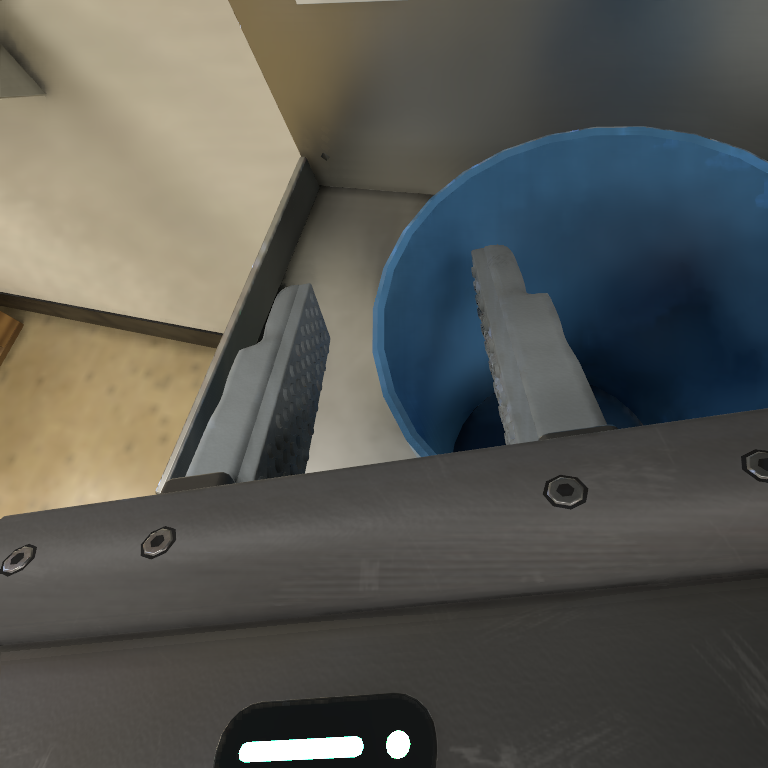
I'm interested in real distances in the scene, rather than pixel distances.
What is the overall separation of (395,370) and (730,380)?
0.12 m

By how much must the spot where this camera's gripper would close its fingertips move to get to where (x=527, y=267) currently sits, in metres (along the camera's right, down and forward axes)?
(0.049, -0.018, 0.042)

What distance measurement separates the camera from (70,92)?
625 millimetres

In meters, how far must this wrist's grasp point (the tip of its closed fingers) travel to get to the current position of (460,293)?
0.04

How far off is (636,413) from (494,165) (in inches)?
6.93

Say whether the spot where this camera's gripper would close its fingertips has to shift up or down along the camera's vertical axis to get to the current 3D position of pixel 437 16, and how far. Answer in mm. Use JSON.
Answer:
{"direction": "up", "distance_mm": 147}

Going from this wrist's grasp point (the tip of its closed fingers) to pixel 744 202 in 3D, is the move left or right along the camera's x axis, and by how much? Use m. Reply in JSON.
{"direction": "right", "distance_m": 0.089}

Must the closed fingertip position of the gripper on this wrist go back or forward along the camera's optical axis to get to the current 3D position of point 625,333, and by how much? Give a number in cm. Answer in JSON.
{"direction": "forward", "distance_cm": 7.1}

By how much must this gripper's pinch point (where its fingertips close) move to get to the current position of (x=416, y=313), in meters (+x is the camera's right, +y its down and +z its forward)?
(0.007, 0.003, 0.013)

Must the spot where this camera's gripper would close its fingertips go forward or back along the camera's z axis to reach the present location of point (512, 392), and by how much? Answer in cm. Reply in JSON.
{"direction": "back", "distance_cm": 5.8}

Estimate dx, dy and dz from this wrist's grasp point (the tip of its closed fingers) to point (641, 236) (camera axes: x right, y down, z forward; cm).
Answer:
(7.9, -2.2, 1.8)

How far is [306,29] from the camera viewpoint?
27.1cm

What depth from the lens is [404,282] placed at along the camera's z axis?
147 mm

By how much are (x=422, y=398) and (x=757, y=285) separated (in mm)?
106

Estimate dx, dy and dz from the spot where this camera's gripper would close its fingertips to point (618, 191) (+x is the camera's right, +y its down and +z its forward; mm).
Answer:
(66, -32, 5)

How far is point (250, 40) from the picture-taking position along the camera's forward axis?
0.29 m

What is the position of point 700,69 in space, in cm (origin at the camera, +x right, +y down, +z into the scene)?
(14.1, -14.0, 23.3)

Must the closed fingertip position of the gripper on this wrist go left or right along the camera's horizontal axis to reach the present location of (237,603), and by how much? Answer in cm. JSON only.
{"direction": "left", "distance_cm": 2.0}

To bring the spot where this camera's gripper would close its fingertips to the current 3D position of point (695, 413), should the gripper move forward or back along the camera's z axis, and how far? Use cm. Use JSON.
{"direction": "forward", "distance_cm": 5.8}

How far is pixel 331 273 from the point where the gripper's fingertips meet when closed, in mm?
213
